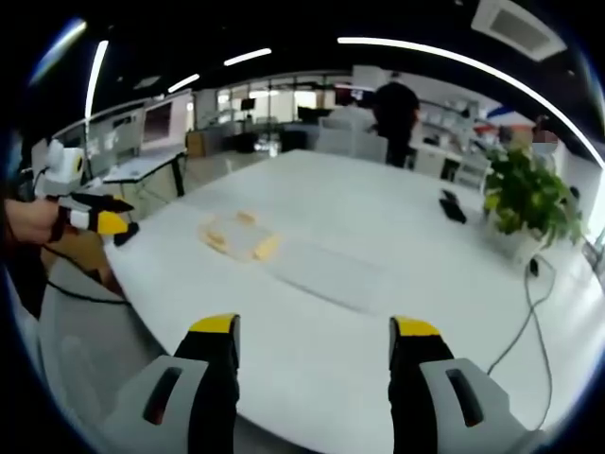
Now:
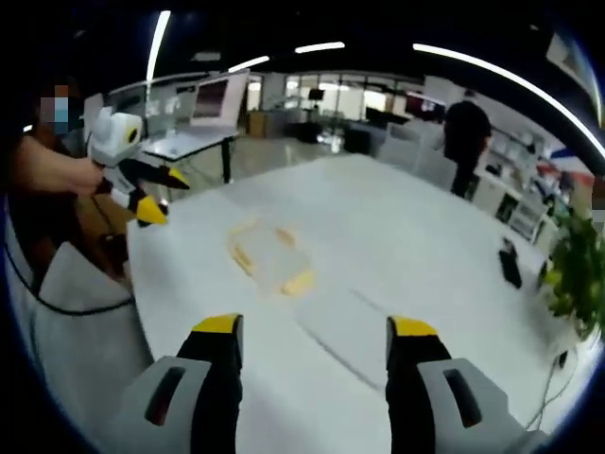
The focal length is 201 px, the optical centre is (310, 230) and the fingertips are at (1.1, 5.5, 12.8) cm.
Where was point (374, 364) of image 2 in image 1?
[353, 294]
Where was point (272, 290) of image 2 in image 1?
[245, 259]
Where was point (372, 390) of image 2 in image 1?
[357, 313]
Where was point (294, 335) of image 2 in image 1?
[273, 286]
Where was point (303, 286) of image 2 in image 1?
[271, 250]
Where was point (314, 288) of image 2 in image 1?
[280, 249]
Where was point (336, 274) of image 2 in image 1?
[296, 237]
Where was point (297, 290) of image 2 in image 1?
[267, 254]
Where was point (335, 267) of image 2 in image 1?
[294, 232]
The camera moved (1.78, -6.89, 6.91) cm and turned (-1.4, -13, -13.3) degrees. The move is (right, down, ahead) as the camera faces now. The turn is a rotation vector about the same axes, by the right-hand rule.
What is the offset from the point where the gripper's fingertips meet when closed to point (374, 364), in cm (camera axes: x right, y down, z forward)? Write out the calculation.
In image 1: (353, 294)
Lens distortion: too large to triangulate
Depth: about 21.5 cm
Right of the camera: about 8.6 cm
Down from the camera: about 18.0 cm
Offset = (right, down, depth) - fingertips = (8.6, 18.0, 21.5) - (1.1, 5.5, 12.8) = (7.5, 12.5, 8.7) cm
Between the fingers? no
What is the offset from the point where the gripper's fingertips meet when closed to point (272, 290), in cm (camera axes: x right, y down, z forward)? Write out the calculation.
In image 1: (245, 259)
Lens distortion: small
Without the rotation = (245, 259) rotated by (1.4, 13, 13.3) degrees = (288, 243)
Shift in y = 243 - 290 = -47 px
Pixels from centre = 243 - 230 = 13 px
Depth = (focal length * move down - pixels from centre * move ahead) / shift = (201 * (-6.89) - 13 * 6.91) / (-47) = (-1384.89 - 89.83) / (-47) = -1474.72 / (-47) = 31.4 cm
Right of the camera: about -6.2 cm
Down from the camera: about 9.9 cm
Offset = (right, down, depth) - fingertips = (-6.2, 9.9, 31.4) - (1.1, 5.5, 12.8) = (-7.3, 4.4, 18.6) cm
Between the fingers? no
